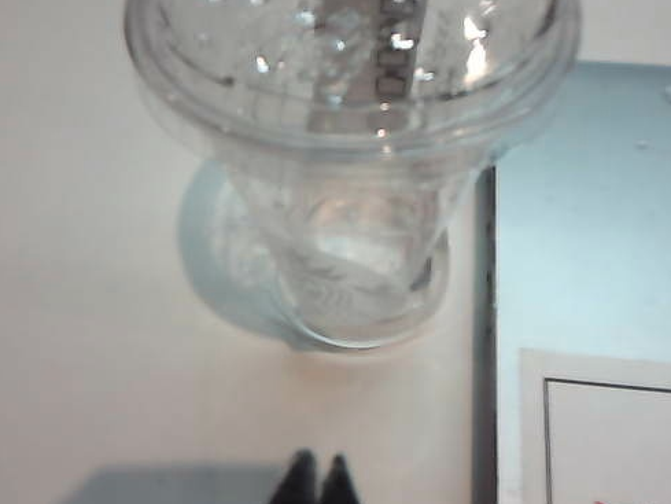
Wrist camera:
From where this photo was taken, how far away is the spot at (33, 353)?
That's 8.7 in.
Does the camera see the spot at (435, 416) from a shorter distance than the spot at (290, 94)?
No
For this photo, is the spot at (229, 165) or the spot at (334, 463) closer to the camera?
The spot at (229, 165), I think.
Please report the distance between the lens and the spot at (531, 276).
Roughly 8.0 in.
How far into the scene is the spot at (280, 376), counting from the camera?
The camera is 8.3 in from the spot at (280, 376).
